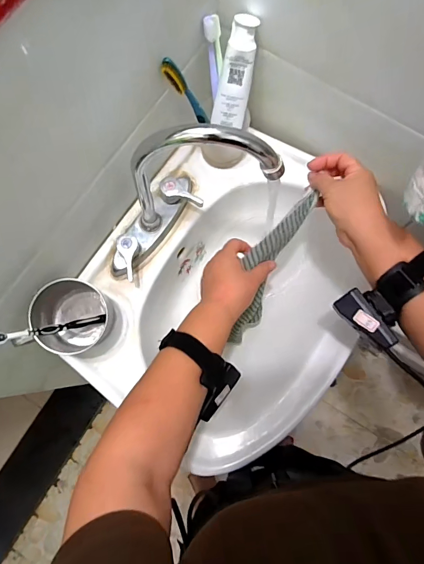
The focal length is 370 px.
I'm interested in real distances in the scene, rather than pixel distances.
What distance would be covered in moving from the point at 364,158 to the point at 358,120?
0.190 feet

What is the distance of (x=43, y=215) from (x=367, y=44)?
403 mm

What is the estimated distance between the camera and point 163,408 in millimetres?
325

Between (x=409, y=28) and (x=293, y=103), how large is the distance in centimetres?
17.9

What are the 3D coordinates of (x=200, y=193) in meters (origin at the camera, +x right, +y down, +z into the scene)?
(-0.019, -0.141, 0.589)

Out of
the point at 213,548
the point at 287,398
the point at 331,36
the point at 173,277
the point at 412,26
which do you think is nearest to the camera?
the point at 213,548

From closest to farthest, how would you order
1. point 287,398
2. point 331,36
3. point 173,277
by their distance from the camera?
point 331,36, point 287,398, point 173,277

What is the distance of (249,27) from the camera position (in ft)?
1.421

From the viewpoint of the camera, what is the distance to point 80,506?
270 mm

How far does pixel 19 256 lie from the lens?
0.401 metres

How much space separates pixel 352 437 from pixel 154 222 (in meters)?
1.062

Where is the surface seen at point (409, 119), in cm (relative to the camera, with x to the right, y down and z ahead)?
(23.2, -19.1, 43.8)

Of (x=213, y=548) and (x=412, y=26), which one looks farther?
(x=412, y=26)

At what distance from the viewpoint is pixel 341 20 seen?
41.1 cm

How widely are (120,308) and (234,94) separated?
1.097ft

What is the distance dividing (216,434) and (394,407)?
0.994 m

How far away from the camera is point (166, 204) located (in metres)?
0.554

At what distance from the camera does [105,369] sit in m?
0.521

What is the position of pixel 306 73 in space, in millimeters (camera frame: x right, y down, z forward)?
(122, -270, 482)

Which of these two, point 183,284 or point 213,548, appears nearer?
point 213,548

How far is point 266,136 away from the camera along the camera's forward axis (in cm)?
59.9

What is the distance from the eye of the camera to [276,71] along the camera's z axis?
1.641 ft

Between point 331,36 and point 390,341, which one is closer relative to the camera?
point 390,341
